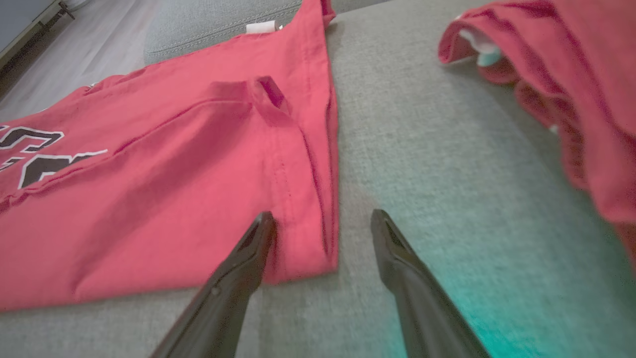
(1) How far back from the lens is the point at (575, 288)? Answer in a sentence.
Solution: In this image, the depth of the point at (575, 288) is roughly 0.07 m.
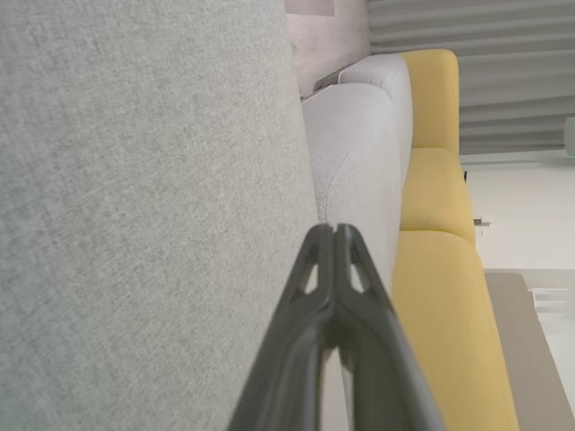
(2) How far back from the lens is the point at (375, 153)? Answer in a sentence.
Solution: In this image, the depth of the point at (375, 153) is roughly 0.98 m.
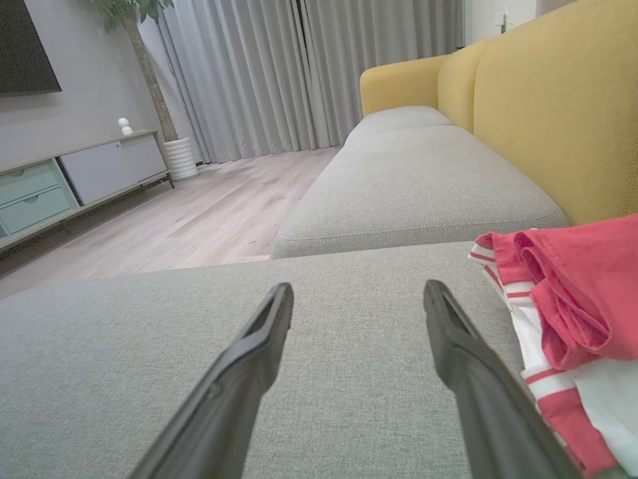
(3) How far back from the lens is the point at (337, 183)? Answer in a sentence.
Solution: In this image, the depth of the point at (337, 183) is roughly 0.80 m.
